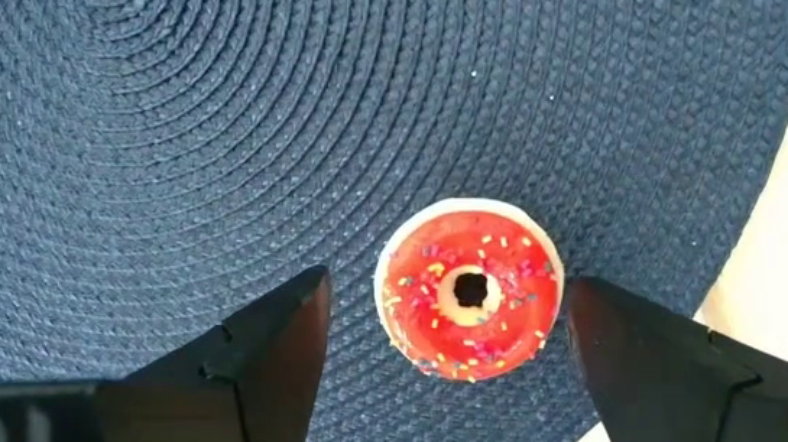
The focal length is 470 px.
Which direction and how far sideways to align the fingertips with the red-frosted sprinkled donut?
Right 0.6cm.
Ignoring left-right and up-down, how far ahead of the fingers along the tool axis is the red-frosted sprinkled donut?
~1.8cm.
